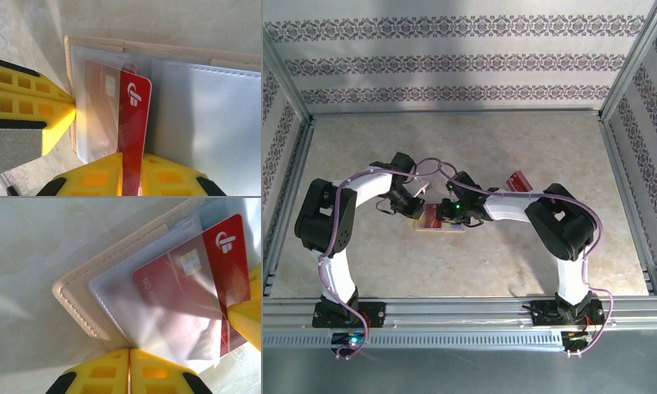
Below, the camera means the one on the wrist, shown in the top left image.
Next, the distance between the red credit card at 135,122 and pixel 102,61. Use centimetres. They're about 4.3 cm apart.
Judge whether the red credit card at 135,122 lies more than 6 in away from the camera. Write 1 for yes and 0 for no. 0
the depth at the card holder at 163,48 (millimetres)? That's 80 mm.
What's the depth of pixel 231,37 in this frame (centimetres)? Its depth is about 6.2 cm.
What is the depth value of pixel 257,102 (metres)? 0.055 m or so.
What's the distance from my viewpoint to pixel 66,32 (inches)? 5.0 in from the camera.
